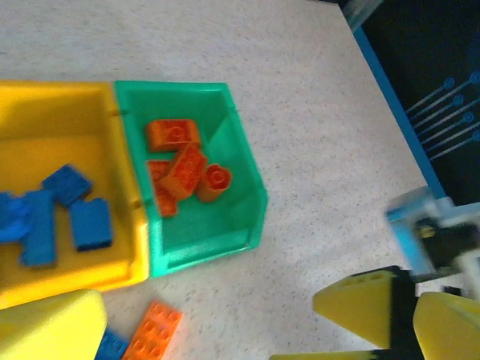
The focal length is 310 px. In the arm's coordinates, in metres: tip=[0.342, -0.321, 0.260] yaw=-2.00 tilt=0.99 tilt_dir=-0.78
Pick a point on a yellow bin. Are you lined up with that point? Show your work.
Yellow bin: at (54, 124)
Going straight down, the gripper lands at: (142, 325)
Error right in the picture ~ -0.111 m
Error up in the picture ~ 0.176 m
Picture right, in the arm's axes = (cos(yaw), sin(yaw)) = (cos(-2.00), sin(-2.00)) = (-0.416, -0.909)
Picture up, in the arm's axes = (-sin(yaw), cos(yaw)) = (0.909, -0.416)
Move = error right * picture right + error up * picture up = -0.111 * (-0.416, -0.909) + 0.176 * (0.909, -0.416) = (0.206, 0.028) m
Goal = tip + move = (0.342, -0.321) + (0.206, 0.028) = (0.548, -0.293) m
Length of the move = sqrt(0.206**2 + 0.028**2) = 0.208 m
Lined up (within 0.02 m)? 0.208 >= 0.02, so no
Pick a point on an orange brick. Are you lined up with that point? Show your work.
Orange brick: at (168, 134)
Going straight down, the gripper lands at: (142, 325)
Error right in the picture ~ -0.003 m
Error up in the picture ~ 0.201 m
Picture right, in the arm's axes = (cos(yaw), sin(yaw)) = (cos(-2.00), sin(-2.00)) = (-0.416, -0.909)
Picture up, in the arm's axes = (-sin(yaw), cos(yaw)) = (0.909, -0.416)
Move = error right * picture right + error up * picture up = -0.003 * (-0.416, -0.909) + 0.201 * (0.909, -0.416) = (0.184, -0.081) m
Goal = tip + move = (0.342, -0.321) + (0.184, -0.081) = (0.526, -0.402) m
Length of the move = sqrt(0.184**2 + (-0.081)**2) = 0.201 m
Lined up (within 0.02 m)? 0.201 >= 0.02, so no
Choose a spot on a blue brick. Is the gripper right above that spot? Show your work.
Blue brick: at (66, 182)
Going straight down, the gripper lands at: (142, 325)
Error right in the picture ~ -0.088 m
Error up in the picture ~ 0.121 m
Picture right, in the arm's axes = (cos(yaw), sin(yaw)) = (cos(-2.00), sin(-2.00)) = (-0.416, -0.909)
Picture up, in the arm's axes = (-sin(yaw), cos(yaw)) = (0.909, -0.416)
Move = error right * picture right + error up * picture up = -0.088 * (-0.416, -0.909) + 0.121 * (0.909, -0.416) = (0.147, 0.030) m
Goal = tip + move = (0.342, -0.321) + (0.147, 0.030) = (0.489, -0.291) m
Length of the move = sqrt(0.147**2 + 0.030**2) = 0.150 m
Lined up (within 0.02 m)? 0.150 >= 0.02, so no
